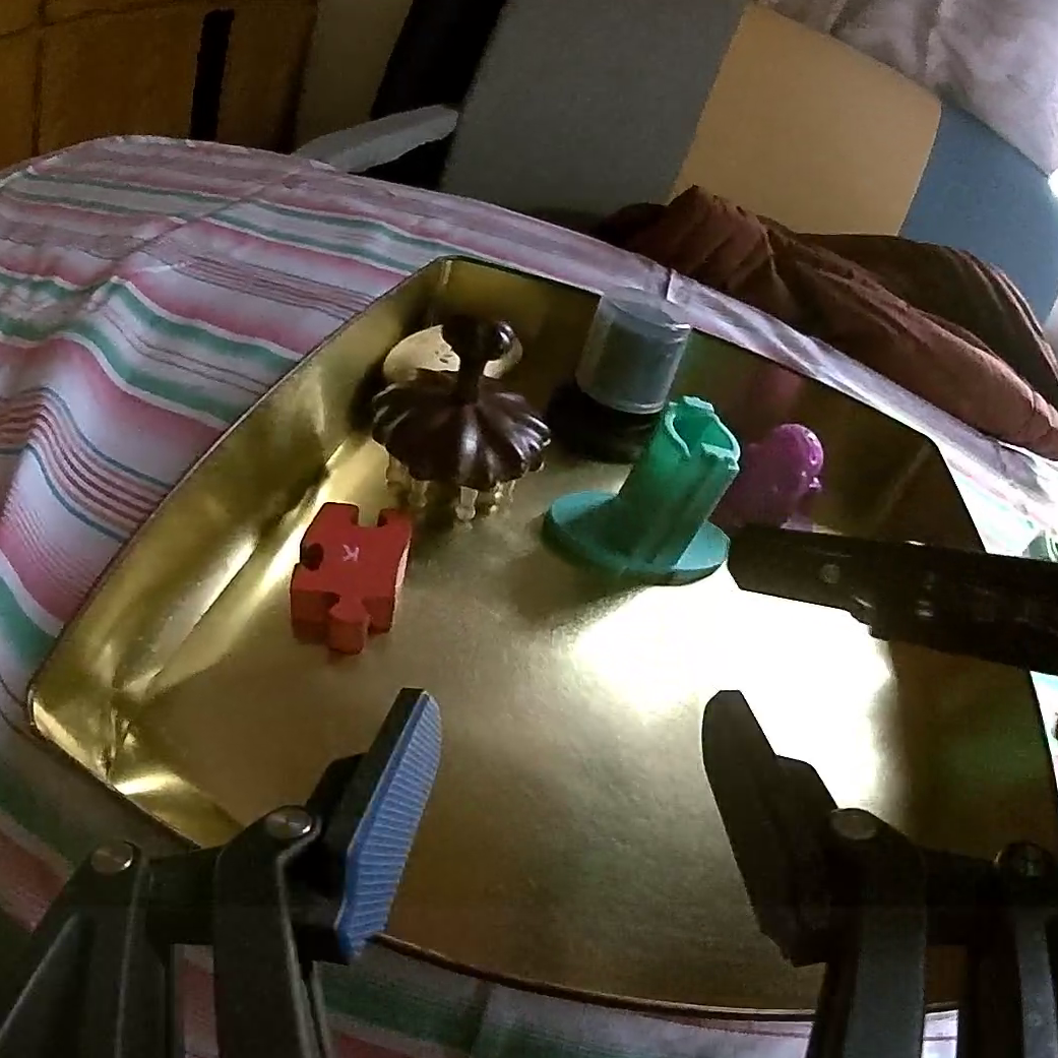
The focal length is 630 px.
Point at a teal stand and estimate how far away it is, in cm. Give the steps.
Location: (654, 534)
Edges: (598, 567), (739, 447)
Apparent size = sqrt((739 - 598)^2 + (567 - 447)^2) = 185 px
True size ≈ 6.7 cm
Depth = focal length * true size / apparent size = 630 * 6.7 / 185 = 22.8 cm
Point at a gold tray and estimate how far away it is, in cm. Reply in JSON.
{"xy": [569, 859], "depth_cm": 15.9}
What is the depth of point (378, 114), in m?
0.954
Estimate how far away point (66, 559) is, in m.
0.167
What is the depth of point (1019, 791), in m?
0.162
